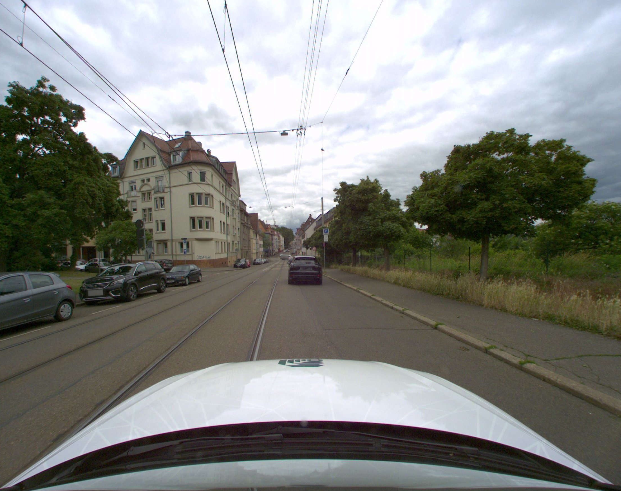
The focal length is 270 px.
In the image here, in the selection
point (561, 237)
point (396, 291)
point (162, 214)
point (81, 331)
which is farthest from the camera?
point (162, 214)

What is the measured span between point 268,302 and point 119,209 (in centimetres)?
1008

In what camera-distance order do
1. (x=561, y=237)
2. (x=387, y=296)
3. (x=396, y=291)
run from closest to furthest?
(x=387, y=296)
(x=396, y=291)
(x=561, y=237)

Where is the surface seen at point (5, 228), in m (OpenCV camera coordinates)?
(-11.44, -0.63, 9.60)

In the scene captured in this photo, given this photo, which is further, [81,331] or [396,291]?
[396,291]

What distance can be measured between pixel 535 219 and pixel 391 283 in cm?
654

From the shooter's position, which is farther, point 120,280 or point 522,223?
point 120,280

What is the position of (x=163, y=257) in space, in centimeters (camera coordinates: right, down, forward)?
(-2185, 176, 3898)

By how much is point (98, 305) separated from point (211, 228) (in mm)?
29171

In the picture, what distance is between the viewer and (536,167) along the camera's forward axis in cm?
730

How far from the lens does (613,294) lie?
519 cm

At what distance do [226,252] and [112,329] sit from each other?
42.6m

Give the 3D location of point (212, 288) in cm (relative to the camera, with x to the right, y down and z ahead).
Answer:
(-520, 225, 1402)

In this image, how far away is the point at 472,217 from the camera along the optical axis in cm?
776

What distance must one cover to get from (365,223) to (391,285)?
12.8ft

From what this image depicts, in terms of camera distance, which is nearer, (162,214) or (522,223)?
(522,223)

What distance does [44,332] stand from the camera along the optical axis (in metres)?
5.61

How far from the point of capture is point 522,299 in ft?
22.0

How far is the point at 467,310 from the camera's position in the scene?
7.20 metres

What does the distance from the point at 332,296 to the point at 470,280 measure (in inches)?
184

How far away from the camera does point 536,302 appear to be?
6.45 m

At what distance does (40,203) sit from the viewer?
1039 centimetres

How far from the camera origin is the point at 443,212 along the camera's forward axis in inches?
336
